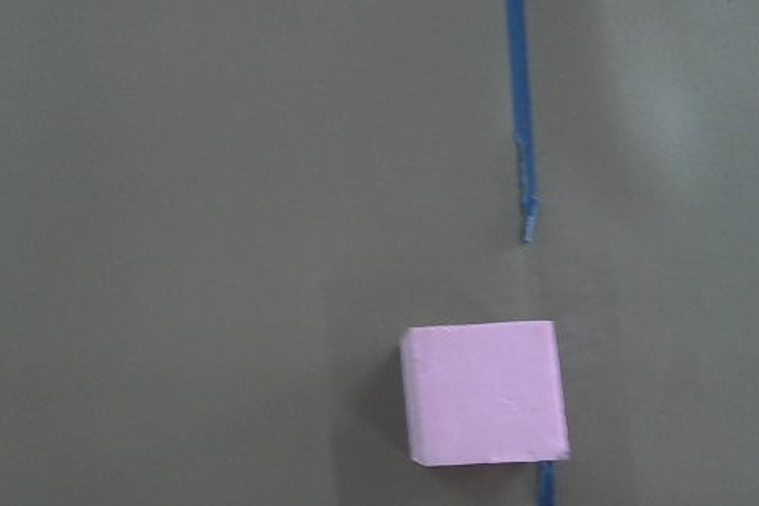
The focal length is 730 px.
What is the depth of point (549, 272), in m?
0.386
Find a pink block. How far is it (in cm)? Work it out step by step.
Pixel: (484, 391)
Edges: (407, 398), (562, 389)
Apparent span = √((562 − 407)² + (398 − 389)²) = 155 px
True span ≈ 6.7 cm
Distance from the camera = focal length × true span / apparent span = 730 × 6.7 / 155 = 31.6 cm
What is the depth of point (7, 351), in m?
0.376
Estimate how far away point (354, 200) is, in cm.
38.9
